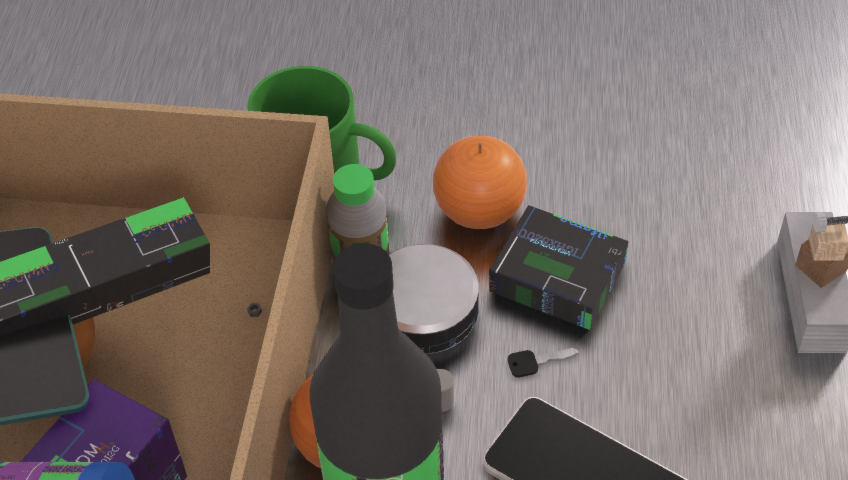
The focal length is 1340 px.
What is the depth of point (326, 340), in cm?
101.9
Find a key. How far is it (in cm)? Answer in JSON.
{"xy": [532, 361], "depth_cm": 99.8}
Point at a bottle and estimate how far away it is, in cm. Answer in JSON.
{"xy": [375, 383], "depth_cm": 72.6}
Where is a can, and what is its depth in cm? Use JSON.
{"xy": [434, 296], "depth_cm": 99.9}
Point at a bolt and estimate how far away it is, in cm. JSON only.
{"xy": [824, 222], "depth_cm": 95.4}
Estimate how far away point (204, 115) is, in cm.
100.8
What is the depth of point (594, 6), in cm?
125.3
